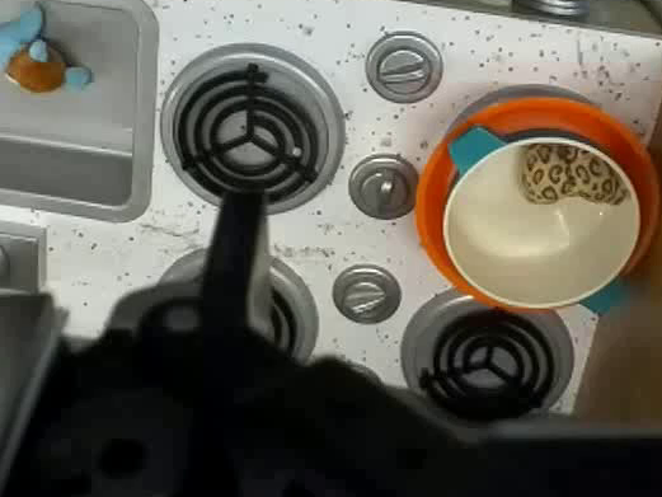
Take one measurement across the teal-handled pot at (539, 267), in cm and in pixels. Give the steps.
Actual span ≈ 12.7 cm
Edges: (444, 213), (638, 226)
Span in the image = sqrt((638 - 444)^2 + (226 - 213)^2) = 194 px
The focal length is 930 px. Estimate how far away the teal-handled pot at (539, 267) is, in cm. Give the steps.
Distance = focal length * actual span / span in the image = 930 * 12.7 / 194 = 60.9 cm
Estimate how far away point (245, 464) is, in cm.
9.2
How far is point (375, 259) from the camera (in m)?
0.721
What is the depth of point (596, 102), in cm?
65.4
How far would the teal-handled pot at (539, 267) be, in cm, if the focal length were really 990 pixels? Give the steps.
Distance = focal length * actual span / span in the image = 990 * 12.7 / 194 = 64.8 cm
